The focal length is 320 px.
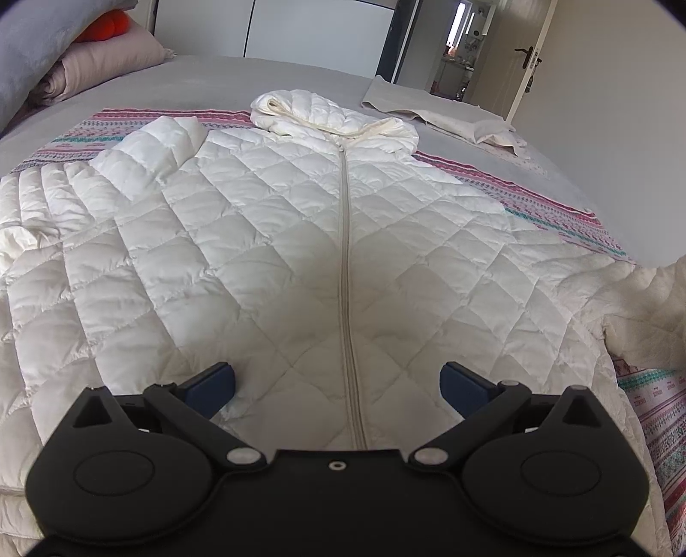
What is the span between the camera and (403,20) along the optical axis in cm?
141.0

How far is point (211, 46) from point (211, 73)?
4.155 feet

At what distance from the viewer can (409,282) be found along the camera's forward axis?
21.5 centimetres

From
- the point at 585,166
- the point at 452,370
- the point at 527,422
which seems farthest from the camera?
the point at 585,166

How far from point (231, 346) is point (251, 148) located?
244mm

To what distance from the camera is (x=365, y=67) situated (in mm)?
1623

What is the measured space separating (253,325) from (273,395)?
0.04 m

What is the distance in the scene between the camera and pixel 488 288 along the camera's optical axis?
22.8cm

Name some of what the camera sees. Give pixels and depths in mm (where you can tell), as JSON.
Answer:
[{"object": "beige cloth", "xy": [446, 116]}, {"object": "grey bed", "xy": [240, 82], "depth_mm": 658}, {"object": "white quilted hooded jacket", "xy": [266, 257], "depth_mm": 199}]

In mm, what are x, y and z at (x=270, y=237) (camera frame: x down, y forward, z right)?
(-37, 215, -45)

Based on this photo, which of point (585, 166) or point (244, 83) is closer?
point (244, 83)

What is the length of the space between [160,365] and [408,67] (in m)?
3.78

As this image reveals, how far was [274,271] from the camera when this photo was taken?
0.19m

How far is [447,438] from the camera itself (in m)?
0.07

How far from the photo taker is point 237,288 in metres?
0.18

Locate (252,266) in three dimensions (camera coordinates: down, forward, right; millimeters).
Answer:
(-15, 192, -52)

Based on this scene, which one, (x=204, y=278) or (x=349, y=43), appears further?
(x=349, y=43)

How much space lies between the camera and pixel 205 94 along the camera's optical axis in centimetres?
53.8
